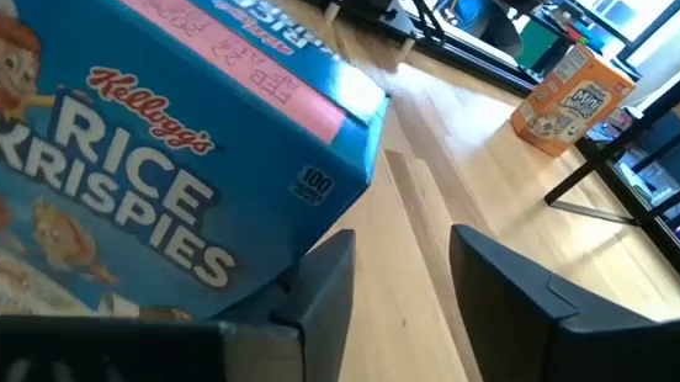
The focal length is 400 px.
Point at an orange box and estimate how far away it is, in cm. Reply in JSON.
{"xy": [582, 91], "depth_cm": 46.0}
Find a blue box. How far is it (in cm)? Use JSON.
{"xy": [174, 123], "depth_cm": 7.6}
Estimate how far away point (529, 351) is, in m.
0.064
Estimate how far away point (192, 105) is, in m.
0.074
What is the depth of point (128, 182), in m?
0.085
